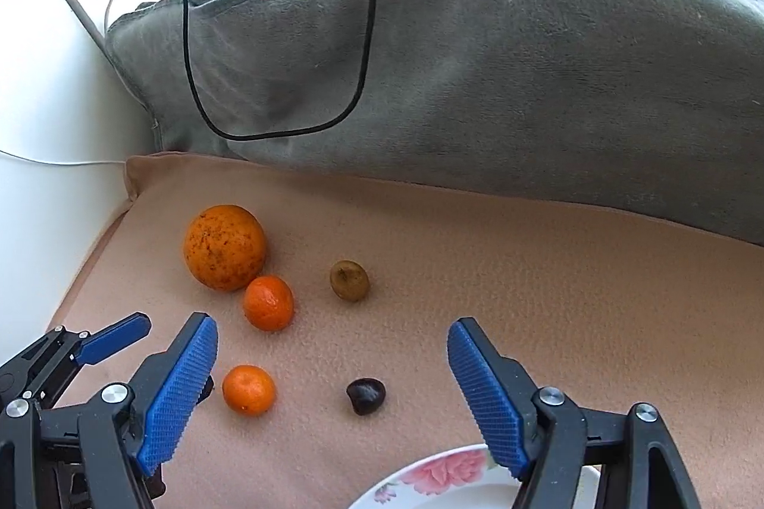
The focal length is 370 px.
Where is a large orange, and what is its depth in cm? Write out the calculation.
Position in the image: (268, 298)
Opposite edges: (268, 275), (268, 331)
Apparent size = 331 - 275 = 56 px
Actual size ≈ 4.1 cm
Distance from the camera = focal length · actual size / apparent size = 370 · 4.1 / 56 = 27.1 cm
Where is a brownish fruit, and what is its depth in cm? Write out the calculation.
Position in the image: (348, 276)
Opposite edges: (339, 261), (359, 300)
Apparent size = √((359 - 339)² + (300 - 261)²) = 44 px
Actual size ≈ 3.1 cm
Distance from the camera = focal length · actual size / apparent size = 370 · 3.1 / 44 = 26.1 cm
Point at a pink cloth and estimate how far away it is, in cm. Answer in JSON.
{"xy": [619, 309], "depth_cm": 18.6}
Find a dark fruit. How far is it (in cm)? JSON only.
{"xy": [368, 392], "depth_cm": 20.8}
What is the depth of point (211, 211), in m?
0.298
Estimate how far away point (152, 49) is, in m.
0.307
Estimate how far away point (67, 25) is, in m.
0.301
